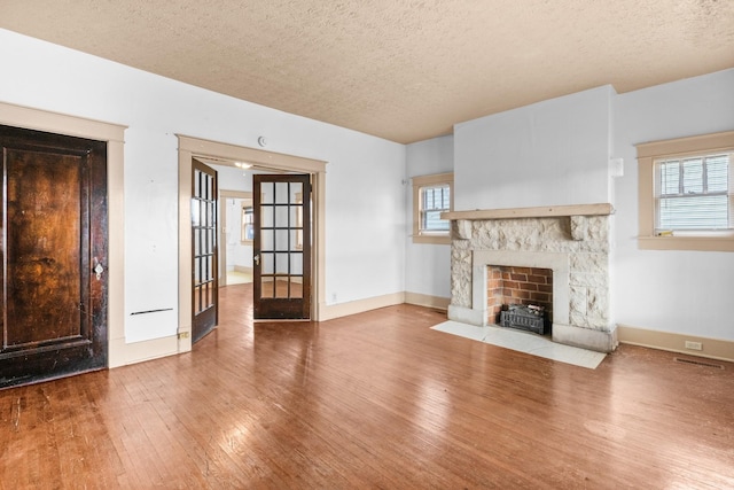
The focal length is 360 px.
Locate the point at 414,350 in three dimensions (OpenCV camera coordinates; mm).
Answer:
(538, 1192, 4039)

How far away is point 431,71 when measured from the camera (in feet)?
12.1

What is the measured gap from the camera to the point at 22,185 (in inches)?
120

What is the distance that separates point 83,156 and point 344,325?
140 inches

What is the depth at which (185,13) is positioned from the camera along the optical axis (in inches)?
108

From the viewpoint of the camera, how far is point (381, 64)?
356 cm

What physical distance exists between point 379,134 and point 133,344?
453 centimetres

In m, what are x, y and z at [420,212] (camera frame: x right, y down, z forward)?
(0.97, -0.59, 6.52)

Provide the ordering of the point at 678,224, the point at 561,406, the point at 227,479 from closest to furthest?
the point at 227,479
the point at 561,406
the point at 678,224

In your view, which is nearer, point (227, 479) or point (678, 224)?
point (227, 479)

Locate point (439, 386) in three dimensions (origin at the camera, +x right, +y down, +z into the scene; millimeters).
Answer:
(628, 1216, 3082)

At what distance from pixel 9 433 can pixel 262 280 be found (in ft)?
10.5

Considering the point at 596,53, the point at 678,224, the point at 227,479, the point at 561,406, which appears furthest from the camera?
the point at 678,224

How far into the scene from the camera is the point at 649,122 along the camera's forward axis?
4.05m

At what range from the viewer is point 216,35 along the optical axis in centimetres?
304

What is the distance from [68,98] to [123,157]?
2.07 ft

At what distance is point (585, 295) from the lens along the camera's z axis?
412 centimetres

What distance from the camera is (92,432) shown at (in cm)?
236

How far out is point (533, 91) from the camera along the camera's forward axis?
418 centimetres

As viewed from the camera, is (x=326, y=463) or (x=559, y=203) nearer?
(x=326, y=463)

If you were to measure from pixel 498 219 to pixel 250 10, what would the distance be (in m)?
3.71

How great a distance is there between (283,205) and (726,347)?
547cm
